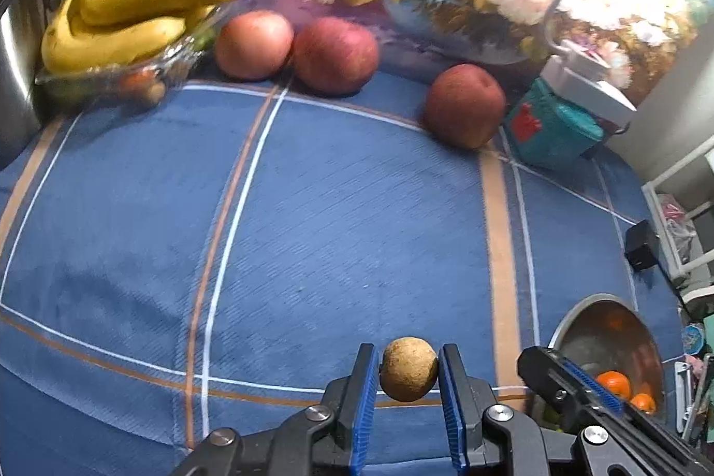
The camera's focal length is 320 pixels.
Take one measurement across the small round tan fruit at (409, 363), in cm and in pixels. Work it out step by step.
True size ≈ 2.7 cm
Edges: (409, 336), (409, 402)
Size in the image = 402 - 336 = 66 px
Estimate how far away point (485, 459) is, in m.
0.064
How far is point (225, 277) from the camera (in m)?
0.168
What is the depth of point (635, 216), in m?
0.419
